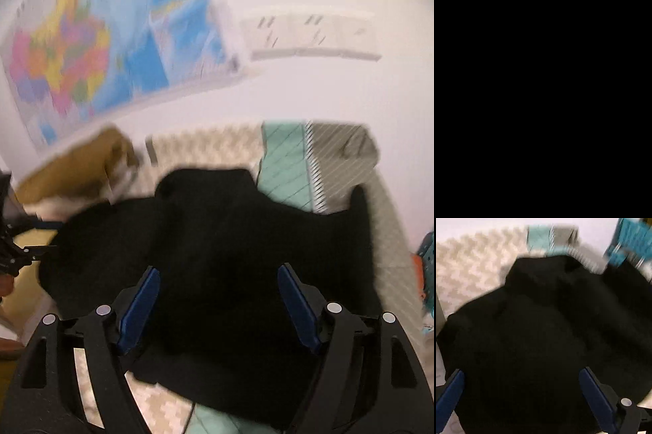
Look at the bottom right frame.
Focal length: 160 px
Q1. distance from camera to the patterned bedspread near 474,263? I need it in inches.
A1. 10.5

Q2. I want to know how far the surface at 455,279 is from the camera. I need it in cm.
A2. 23.0

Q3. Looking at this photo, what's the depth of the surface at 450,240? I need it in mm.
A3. 244

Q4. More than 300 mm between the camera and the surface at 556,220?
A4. yes

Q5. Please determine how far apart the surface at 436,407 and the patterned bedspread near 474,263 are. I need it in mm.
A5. 276

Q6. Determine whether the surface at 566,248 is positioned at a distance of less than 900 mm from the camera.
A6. yes

